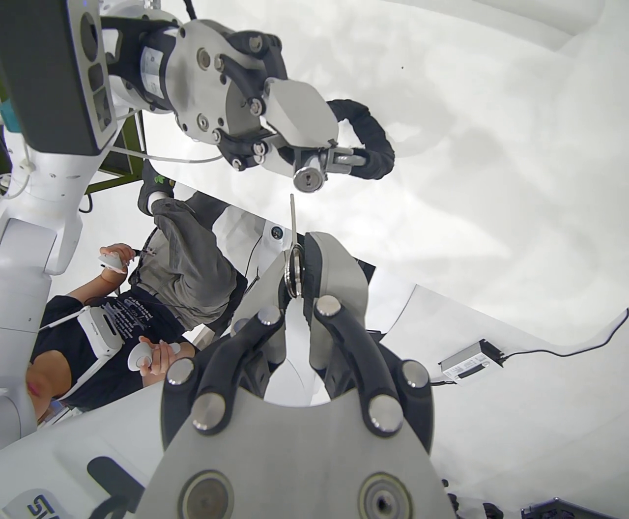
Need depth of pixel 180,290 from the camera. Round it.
81 centimetres.

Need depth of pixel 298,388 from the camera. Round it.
40 centimetres.

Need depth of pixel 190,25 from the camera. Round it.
13 centimetres.

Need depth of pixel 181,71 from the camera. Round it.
15 centimetres.

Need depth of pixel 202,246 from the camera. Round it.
65 centimetres.

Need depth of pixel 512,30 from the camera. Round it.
24 centimetres.

